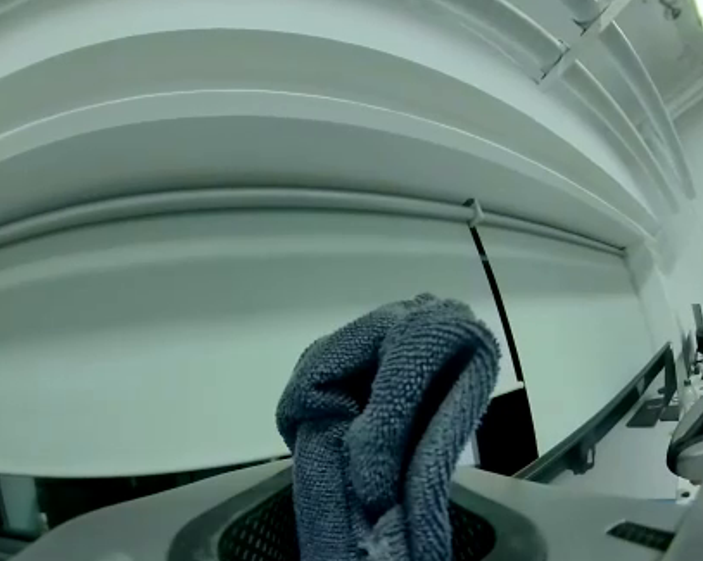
The blue cloth near (389, 444) is at a depth of 2in.
Point (177, 126) is at a depth of 17in.
Point (178, 401) is at a depth of 15in.
Point (123, 187) is at a depth of 19in.
Point (451, 111) is at a depth of 28in.
